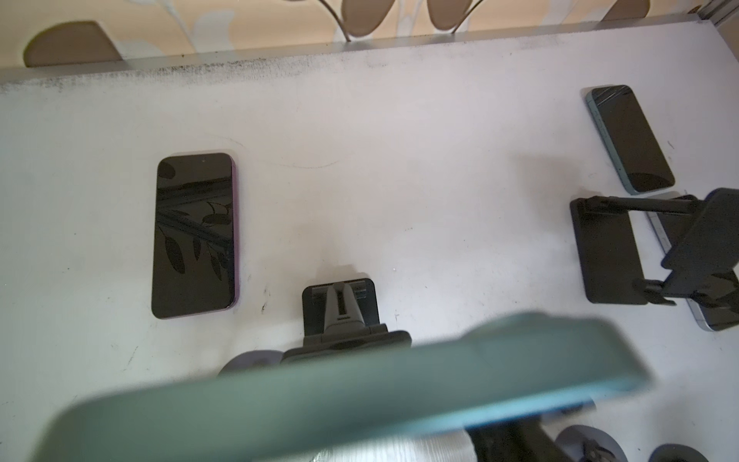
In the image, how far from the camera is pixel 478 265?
27.7 centimetres

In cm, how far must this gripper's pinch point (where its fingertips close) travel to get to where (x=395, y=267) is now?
17.3

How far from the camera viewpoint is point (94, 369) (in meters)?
0.213

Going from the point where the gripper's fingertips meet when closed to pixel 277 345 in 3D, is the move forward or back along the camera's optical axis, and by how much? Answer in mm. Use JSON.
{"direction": "forward", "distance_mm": 139}

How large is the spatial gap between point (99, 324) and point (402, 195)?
300 millimetres

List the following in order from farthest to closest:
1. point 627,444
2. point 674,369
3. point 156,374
1. point 674,369
2. point 627,444
3. point 156,374

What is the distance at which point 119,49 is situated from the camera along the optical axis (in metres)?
0.298

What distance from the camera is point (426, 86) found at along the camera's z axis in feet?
1.089

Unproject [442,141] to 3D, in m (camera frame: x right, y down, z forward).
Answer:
(0.089, -0.099, 0.313)

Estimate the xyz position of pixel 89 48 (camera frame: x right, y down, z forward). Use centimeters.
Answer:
(-31.4, -19.1, 29.0)

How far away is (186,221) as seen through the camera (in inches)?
9.68

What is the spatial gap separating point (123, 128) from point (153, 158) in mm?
46

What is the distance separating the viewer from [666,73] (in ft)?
1.299

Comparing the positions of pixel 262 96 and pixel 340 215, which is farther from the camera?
pixel 262 96

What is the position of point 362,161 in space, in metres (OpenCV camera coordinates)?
(-0.007, -0.072, 0.293)

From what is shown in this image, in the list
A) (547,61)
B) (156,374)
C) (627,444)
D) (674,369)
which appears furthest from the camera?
(547,61)

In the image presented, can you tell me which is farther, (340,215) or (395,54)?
(395,54)

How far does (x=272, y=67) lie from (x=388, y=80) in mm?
143

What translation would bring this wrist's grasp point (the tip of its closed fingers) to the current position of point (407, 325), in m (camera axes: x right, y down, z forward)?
(0.038, 0.038, 0.157)

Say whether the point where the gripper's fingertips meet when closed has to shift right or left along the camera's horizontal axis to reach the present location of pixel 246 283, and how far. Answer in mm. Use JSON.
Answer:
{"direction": "left", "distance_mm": 116}

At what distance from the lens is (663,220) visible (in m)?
0.316

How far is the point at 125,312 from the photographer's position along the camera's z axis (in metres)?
0.226

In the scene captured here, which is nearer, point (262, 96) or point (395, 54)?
point (262, 96)

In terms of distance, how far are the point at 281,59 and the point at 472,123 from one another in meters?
0.249

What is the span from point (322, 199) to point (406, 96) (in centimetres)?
16.7

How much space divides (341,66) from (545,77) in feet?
0.936

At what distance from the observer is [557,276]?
0.286m
